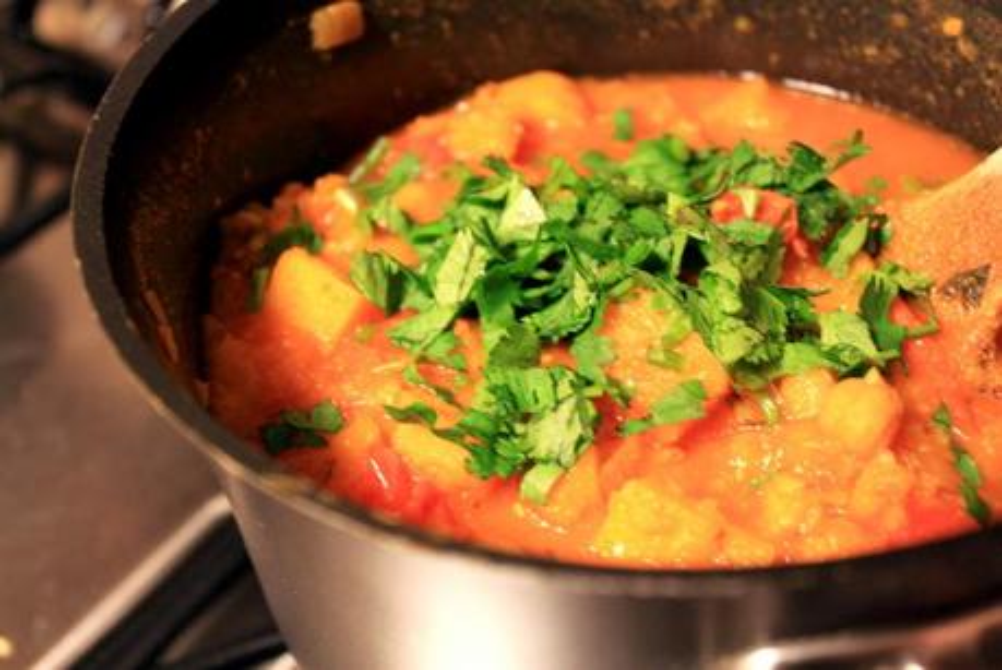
approx. length of the green herb pile at (605, 260): 0.118m
the chopped cilantro leaf at (963, 468) camera range: 0.417m
